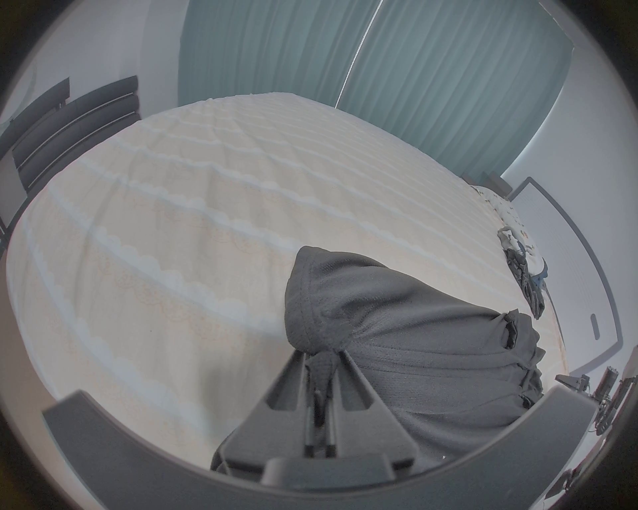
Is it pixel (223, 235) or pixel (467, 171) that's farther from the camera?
Pixel (467, 171).
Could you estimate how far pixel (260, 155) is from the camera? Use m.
0.243 m.
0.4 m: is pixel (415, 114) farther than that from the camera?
Yes.
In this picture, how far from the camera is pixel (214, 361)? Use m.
0.090 m.
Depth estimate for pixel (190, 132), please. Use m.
0.243 m.
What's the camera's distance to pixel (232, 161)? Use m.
0.217 m.
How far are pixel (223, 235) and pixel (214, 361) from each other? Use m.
0.105 m.
